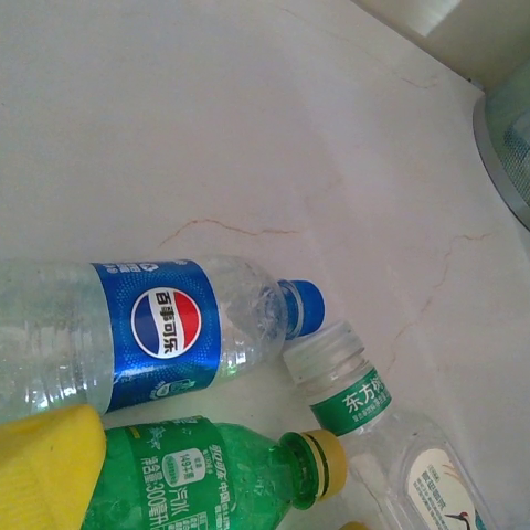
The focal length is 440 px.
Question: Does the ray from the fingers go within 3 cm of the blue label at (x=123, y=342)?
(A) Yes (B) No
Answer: B

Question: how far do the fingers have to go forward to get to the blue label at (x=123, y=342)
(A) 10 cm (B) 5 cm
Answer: B

